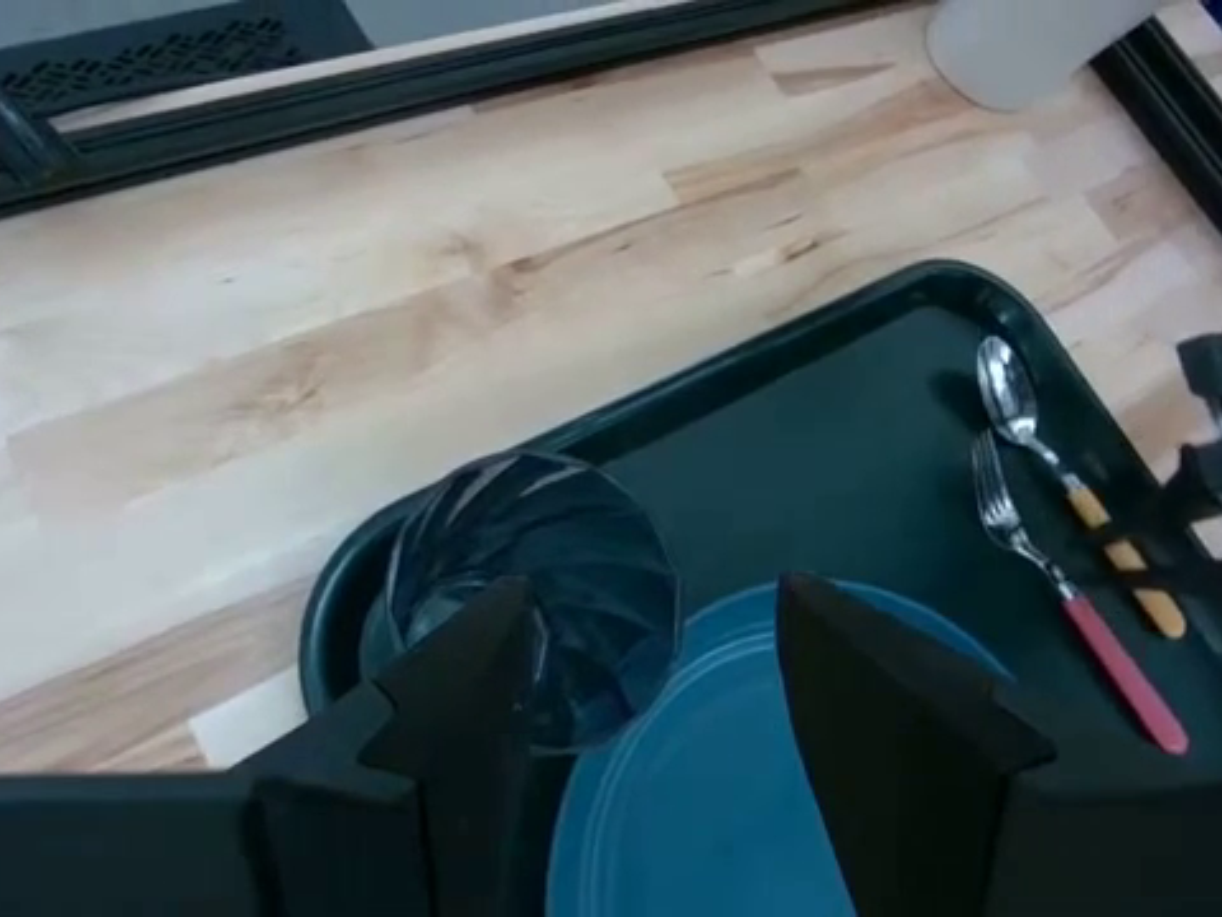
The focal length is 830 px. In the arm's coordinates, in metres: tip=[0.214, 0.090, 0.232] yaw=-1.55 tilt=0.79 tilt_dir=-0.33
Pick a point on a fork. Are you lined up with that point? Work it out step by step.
Fork: at (996, 510)
Spot straight below the gripper: (403, 739)
Error right in the picture ≈ 0.312 m
Error up in the picture ≈ 0.124 m
Picture right, in the arm's axes = (cos(yaw), sin(yaw)) = (cos(-1.55), sin(-1.55)) = (0.021, -1.000)
Picture up, in the arm's axes = (-sin(yaw), cos(yaw)) = (1.000, 0.021)
Move = error right · picture right + error up · picture up = 0.312 · (0.021, -1.000) + 0.124 · (1.000, 0.021) = (0.131, -0.309) m
Goal = tip + move = (0.214, 0.090) + (0.131, -0.309) = (0.345, -0.219) m
Distance to move = √(0.131² + (-0.309)²) = 0.336 m
Lined up (within 0.02 m)? 0.336 ≥ 0.02, so no
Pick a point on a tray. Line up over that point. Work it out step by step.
Tray: at (787, 454)
Spot straight below the gripper: (403, 739)
Error right in the picture ≈ 0.184 m
Error up in the picture ≈ 0.142 m
Picture right, in the arm's axes = (cos(yaw), sin(yaw)) = (cos(-1.55), sin(-1.55)) = (0.021, -1.000)
Picture up, in the arm's axes = (-sin(yaw), cos(yaw)) = (1.000, 0.021)
Move = error right · picture right + error up · picture up = 0.184 · (0.021, -1.000) + 0.142 · (1.000, 0.021) = (0.146, -0.181) m
Goal = tip + move = (0.214, 0.090) + (0.146, -0.181) = (0.360, -0.091) m
Distance to move = √(0.146² + (-0.181)²) = 0.233 m
Lined up before moving (within 0.02 m)? 0.233 ≥ 0.02, so no
